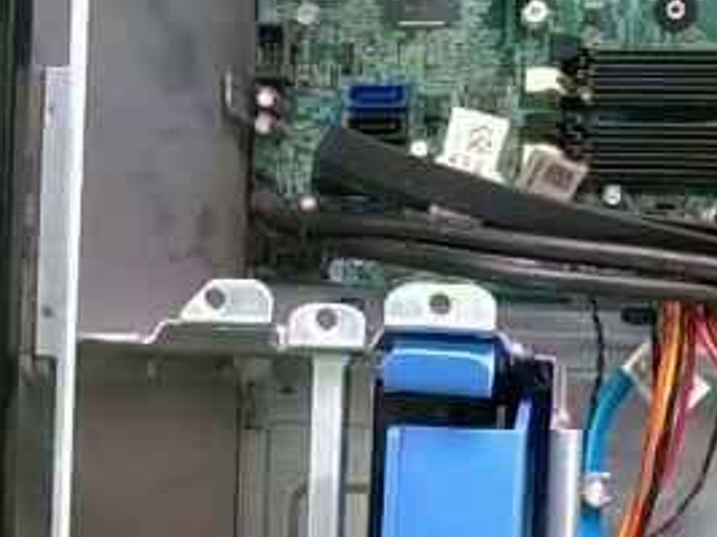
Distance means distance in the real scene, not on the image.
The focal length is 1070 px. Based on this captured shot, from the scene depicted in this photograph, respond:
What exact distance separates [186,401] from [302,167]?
7.9 centimetres

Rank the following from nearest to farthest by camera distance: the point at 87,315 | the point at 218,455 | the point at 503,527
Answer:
the point at 503,527, the point at 87,315, the point at 218,455

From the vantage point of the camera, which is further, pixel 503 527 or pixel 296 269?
pixel 296 269

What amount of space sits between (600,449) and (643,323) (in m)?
0.06

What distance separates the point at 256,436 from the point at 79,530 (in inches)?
4.32

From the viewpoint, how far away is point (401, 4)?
1.038ft

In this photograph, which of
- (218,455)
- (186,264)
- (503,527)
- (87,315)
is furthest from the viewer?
(218,455)

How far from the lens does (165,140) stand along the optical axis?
0.27m

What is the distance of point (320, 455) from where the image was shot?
0.553 ft

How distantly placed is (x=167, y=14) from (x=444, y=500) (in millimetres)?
155

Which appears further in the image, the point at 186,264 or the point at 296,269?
the point at 296,269

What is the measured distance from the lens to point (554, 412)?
0.17m

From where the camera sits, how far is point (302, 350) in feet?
0.56

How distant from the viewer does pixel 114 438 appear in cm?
23.7

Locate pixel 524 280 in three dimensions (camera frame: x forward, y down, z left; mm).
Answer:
(230, 3, -36)

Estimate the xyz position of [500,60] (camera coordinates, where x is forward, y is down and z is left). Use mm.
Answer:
(309, -58, -41)

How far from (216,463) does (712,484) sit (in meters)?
0.14

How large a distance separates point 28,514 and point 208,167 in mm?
144

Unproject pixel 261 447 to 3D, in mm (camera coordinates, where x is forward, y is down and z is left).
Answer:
(324, 55, 29)

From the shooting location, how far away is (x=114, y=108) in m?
0.24

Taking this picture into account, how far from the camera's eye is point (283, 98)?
319 millimetres

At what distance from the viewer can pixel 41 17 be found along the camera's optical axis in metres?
0.17
